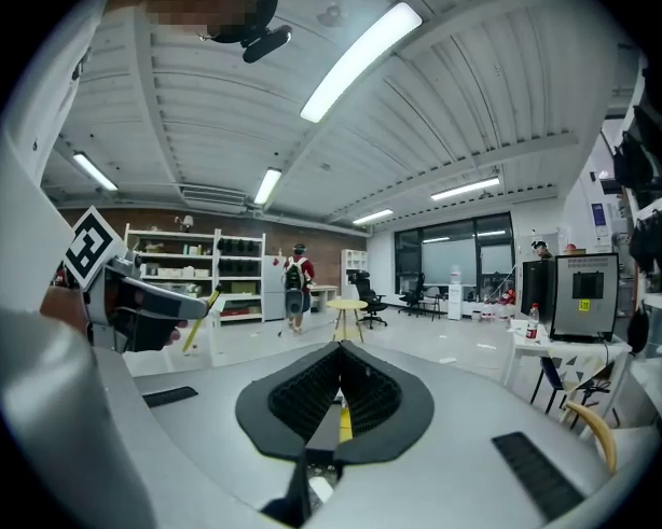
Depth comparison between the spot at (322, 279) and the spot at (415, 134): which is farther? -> The spot at (322, 279)
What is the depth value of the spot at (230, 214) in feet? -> About 11.9 ft
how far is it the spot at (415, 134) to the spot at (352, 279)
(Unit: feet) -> About 14.1 ft
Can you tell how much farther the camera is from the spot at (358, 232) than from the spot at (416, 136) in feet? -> About 12.4 ft
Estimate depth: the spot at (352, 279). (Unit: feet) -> About 17.4 ft
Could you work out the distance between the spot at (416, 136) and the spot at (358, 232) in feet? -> About 12.6 ft
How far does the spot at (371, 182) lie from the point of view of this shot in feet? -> About 9.7 ft
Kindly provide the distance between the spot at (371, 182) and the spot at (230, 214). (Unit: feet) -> About 11.2 ft
